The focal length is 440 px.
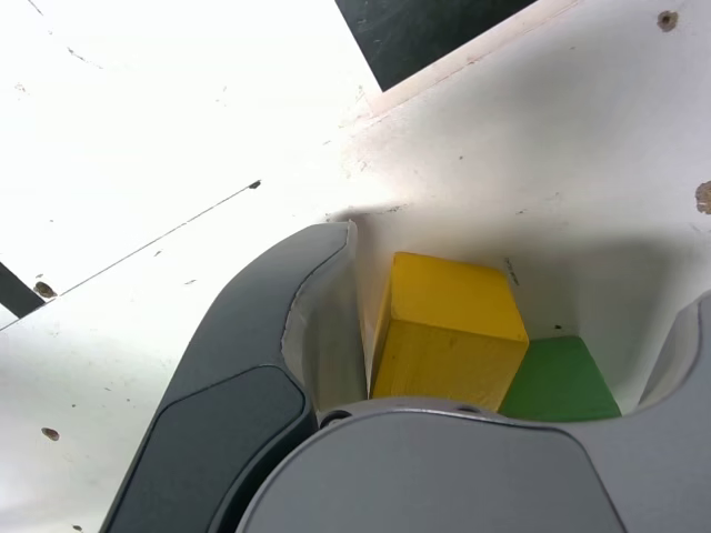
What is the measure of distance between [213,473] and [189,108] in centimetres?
11.6

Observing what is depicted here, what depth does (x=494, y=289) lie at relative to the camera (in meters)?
0.14

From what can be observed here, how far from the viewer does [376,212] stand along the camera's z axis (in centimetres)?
14.9

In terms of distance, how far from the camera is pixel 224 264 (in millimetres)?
167

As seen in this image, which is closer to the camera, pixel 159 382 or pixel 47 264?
pixel 47 264

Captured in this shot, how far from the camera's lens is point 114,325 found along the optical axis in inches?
7.50

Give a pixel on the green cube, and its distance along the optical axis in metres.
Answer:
[560,378], 0.151 metres

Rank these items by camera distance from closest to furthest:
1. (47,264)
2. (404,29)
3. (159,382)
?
(404,29) → (47,264) → (159,382)

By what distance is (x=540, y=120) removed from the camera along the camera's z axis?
0.13 metres

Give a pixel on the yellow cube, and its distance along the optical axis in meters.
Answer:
(450, 328), 0.119 meters

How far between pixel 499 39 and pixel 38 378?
250 millimetres

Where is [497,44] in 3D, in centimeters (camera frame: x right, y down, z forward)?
(4.0, -6.2, 11.9)

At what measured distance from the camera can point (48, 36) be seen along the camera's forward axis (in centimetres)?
13.2

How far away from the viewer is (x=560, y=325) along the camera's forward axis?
164mm

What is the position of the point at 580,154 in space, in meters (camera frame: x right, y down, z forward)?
(0.070, -0.034, 0.132)

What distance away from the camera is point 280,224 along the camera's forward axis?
156 millimetres

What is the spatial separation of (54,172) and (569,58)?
17.3 centimetres

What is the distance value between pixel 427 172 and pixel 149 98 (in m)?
0.09

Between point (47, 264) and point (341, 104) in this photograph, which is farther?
point (47, 264)
